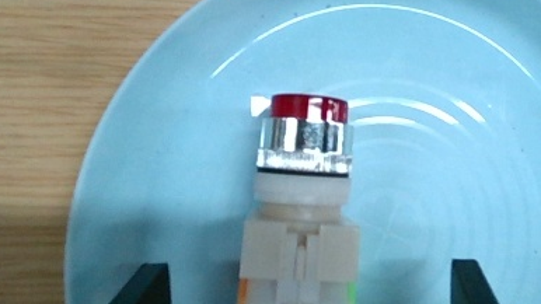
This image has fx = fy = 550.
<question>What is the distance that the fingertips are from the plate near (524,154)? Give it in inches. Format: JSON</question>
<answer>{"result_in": 3.4}</answer>
